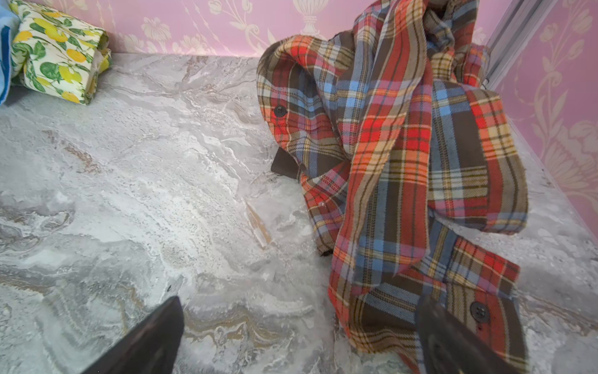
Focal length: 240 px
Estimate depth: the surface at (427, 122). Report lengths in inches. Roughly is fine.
Around 7 in.
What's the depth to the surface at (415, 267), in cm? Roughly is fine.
It's about 20 cm away.
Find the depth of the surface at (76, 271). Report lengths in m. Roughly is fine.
I'd say 0.20 m.
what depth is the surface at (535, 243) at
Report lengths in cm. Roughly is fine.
It's about 23 cm away.
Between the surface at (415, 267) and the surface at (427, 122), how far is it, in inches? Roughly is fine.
Best guess: 4 in.
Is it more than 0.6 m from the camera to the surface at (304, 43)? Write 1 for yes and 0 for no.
0
